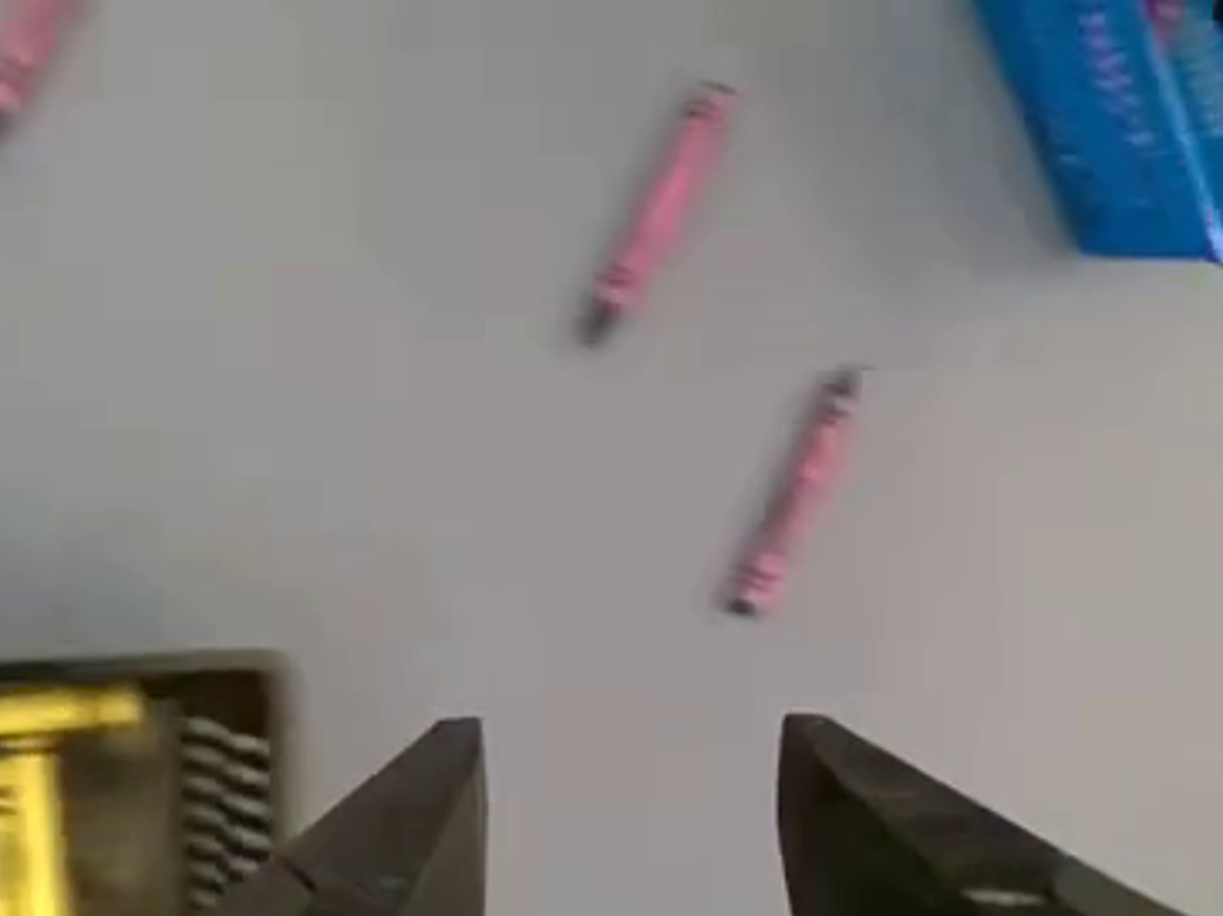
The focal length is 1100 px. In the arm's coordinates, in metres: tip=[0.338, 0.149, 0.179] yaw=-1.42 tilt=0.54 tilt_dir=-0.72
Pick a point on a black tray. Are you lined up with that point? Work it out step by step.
Black tray: at (230, 762)
Going straight down, the gripper lands at: (275, 652)
Gap right in the image ≈ -0.016 m
Gap up in the image ≈ -0.022 m
Image right, in the arm's axes = (cos(yaw), sin(yaw)) = (cos(-1.42), sin(-1.42)) = (0.150, -0.989)
Image up, in the arm's axes = (-sin(yaw), cos(yaw)) = (0.989, 0.150)
Move = gap right × image right + gap up × image up = -0.016 × (0.150, -0.989) + (-0.022) × (0.989, 0.150) = (-0.024, 0.013) m
Target = tip + move = (0.338, 0.149) + (-0.024, 0.013) = (0.314, 0.162) m
Length of the move = √((-0.024)² + 0.013²) = 0.027 m
Lined up (within 0.02 m)? 0.027 ≥ 0.02, so no
